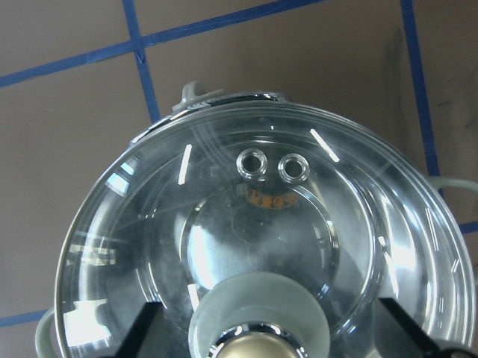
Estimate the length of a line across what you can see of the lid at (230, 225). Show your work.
True span ≈ 21.1 cm
Endpoints: (72, 225), (456, 225)
Apparent span = 456 - 72 = 384 px
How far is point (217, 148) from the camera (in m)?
0.212
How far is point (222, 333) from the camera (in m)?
0.145
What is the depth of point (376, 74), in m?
0.309
